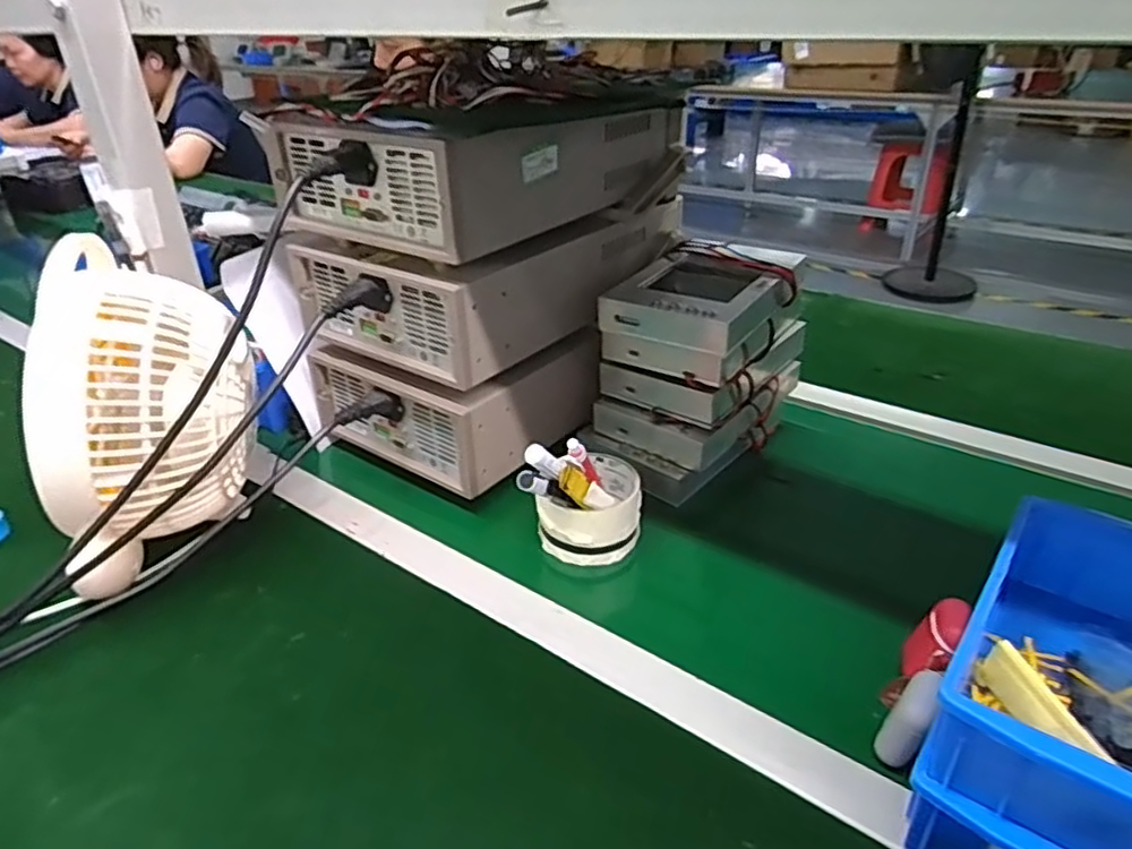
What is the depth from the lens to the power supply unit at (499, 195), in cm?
69.8
